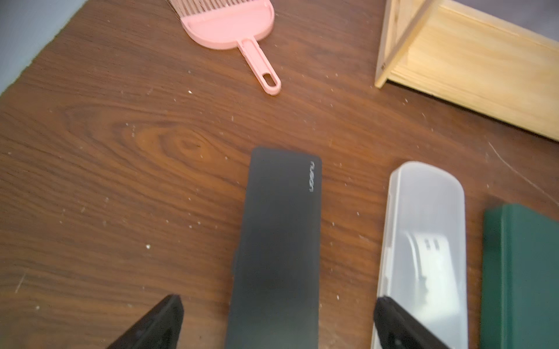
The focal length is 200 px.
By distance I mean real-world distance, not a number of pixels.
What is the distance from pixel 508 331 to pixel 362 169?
180 mm

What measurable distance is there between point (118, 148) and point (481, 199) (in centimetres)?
40.2

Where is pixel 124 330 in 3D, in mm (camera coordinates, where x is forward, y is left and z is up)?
(149, 118, -102)

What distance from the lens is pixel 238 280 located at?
0.482 ft

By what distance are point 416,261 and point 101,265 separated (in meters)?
0.273

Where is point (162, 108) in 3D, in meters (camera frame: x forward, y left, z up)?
(0.210, 0.126, 0.078)

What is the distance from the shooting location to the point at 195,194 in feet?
0.613

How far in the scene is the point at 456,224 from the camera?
19.9cm

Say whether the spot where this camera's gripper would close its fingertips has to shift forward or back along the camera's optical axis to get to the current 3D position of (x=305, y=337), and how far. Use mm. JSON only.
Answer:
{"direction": "forward", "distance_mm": 47}

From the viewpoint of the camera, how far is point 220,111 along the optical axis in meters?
0.219

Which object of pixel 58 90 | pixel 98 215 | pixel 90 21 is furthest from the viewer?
pixel 90 21

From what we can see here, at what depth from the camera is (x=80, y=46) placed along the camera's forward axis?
21.9 cm

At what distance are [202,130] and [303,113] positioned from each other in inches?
4.61

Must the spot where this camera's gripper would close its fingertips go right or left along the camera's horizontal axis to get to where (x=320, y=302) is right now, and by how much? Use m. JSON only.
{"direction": "right", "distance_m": 0.036}

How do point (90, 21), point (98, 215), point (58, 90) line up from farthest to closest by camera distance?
point (90, 21), point (58, 90), point (98, 215)

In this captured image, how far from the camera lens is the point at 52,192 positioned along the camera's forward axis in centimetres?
17.0

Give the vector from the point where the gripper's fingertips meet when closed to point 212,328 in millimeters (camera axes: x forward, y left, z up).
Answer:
(62, 54, -56)

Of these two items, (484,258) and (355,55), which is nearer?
(484,258)

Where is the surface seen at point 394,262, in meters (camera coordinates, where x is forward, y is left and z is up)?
(0.179, -0.105, -0.065)

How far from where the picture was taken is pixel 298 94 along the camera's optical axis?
0.792 ft

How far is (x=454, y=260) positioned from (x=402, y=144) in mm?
127

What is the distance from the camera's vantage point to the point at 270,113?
0.228 m

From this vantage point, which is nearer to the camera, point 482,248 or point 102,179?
point 102,179

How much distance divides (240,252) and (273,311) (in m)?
0.046

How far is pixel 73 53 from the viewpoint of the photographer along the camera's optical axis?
0.704ft

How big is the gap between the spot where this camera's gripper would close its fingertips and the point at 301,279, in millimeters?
62
